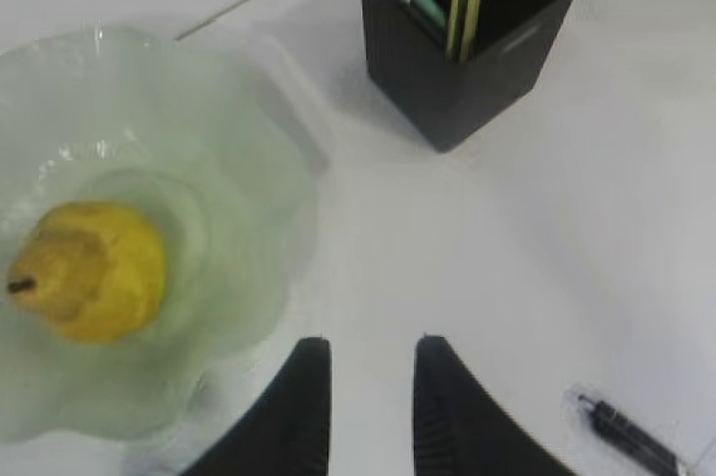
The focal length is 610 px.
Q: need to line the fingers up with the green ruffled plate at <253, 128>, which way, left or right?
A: left
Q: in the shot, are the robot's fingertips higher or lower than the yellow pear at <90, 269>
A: lower
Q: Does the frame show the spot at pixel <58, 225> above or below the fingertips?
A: above
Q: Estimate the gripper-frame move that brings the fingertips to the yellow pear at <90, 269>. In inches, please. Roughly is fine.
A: 5 inches left; 2 inches down; 6 inches forward
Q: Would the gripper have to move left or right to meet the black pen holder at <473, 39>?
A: right
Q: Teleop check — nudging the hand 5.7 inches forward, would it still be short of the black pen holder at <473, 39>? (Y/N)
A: Y
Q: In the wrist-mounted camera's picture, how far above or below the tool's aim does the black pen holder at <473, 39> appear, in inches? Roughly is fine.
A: 2 inches up
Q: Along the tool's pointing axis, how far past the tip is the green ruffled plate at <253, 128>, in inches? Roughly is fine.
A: roughly 9 inches
